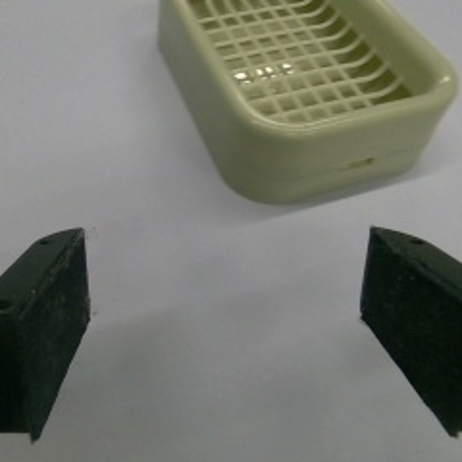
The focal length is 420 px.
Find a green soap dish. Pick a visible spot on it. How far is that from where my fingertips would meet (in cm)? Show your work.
Where the fingertips would meet: at (218, 259), depth: about 11.4 cm
Green soap dish: at (305, 91), depth: about 16.4 cm
Forward = object depth - fingertip depth = 16.4 - 11.4 = 5.0 cm
Right of the fingertips: about 3.8 cm
Down from the fingertips: about -6.3 cm
Distance = sqrt(forward^2 + right^2 + down^2) = sqrt(5.0^2 + 3.8^2 + (-6.3)^2) = 8.9 cm
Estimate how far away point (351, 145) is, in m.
0.144
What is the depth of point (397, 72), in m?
0.164
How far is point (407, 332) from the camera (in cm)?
8.5
